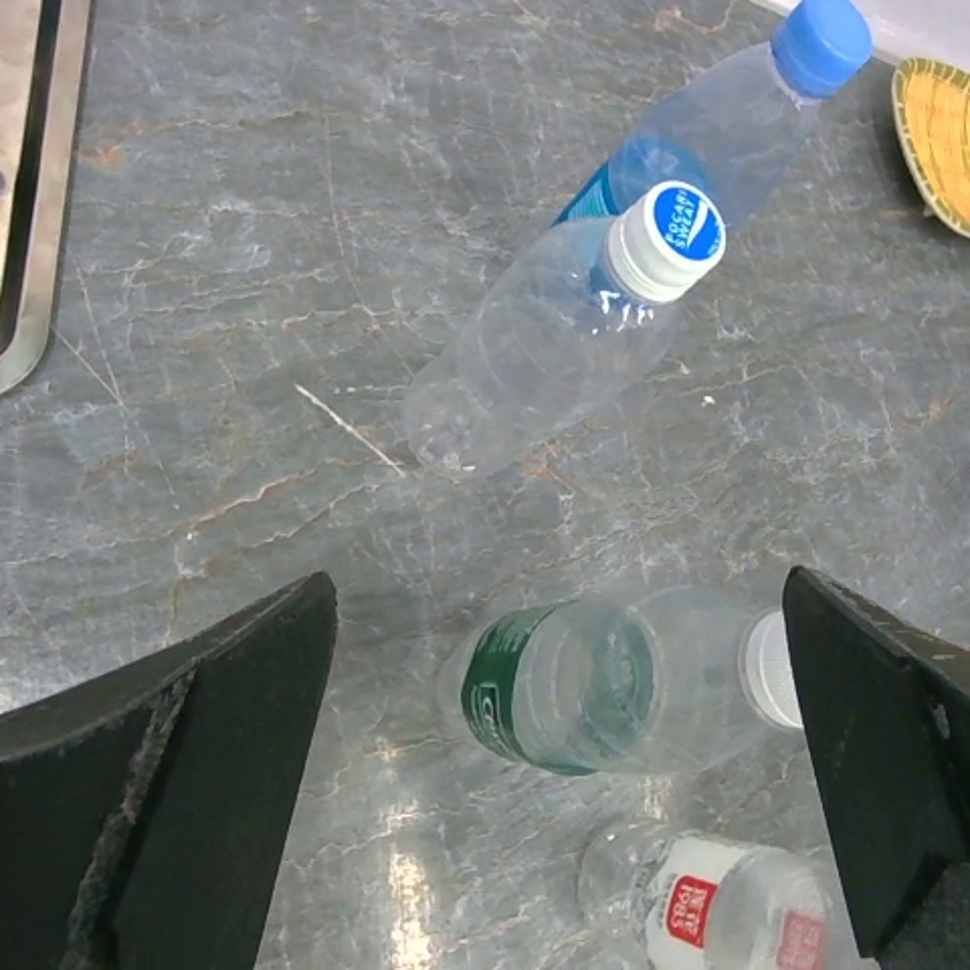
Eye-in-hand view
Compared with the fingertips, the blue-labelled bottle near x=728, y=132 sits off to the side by 7 cm right.
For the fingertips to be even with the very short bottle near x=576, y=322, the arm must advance 13 cm.
